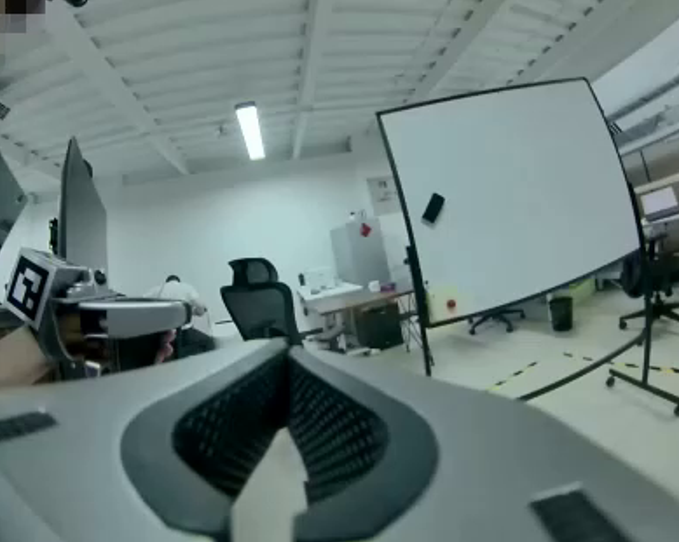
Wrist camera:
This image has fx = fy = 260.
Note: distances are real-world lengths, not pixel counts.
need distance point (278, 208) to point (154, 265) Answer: 204 centimetres
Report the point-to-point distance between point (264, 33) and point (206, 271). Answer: 307 centimetres
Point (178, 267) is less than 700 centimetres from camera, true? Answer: yes
